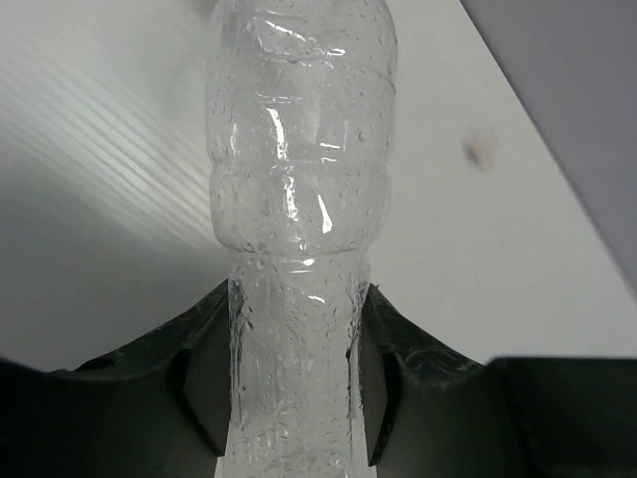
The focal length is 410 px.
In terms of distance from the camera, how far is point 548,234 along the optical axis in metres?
0.315

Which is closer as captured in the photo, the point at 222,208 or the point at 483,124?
the point at 222,208

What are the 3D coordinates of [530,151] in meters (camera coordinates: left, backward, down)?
(-0.152, -0.293, -0.063)

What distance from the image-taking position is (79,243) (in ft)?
0.513

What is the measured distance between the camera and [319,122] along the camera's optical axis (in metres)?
0.108

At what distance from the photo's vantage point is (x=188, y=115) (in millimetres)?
172

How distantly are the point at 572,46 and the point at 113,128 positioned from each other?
0.249 meters

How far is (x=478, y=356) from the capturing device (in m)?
0.287

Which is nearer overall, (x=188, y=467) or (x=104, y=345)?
(x=188, y=467)

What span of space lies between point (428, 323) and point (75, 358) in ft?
0.634

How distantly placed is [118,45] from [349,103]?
0.342 feet

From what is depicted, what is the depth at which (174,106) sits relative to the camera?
16.9 cm

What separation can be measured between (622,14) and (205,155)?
220 millimetres

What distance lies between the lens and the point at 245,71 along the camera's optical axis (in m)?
0.110

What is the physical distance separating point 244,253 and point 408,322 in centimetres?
4.8

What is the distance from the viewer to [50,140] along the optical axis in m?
0.148

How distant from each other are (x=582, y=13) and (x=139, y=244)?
0.252 metres

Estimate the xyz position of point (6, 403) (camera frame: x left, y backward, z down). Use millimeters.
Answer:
(30, -38, 16)

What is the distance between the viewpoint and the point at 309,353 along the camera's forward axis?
0.375ft

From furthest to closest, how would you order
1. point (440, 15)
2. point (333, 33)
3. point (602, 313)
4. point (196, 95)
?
point (602, 313) → point (440, 15) → point (196, 95) → point (333, 33)

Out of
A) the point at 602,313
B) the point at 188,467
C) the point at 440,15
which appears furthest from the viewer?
the point at 602,313

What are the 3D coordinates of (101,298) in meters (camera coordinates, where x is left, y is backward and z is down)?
(0.087, -0.162, 0.024)

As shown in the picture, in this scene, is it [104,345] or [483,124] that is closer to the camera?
[104,345]
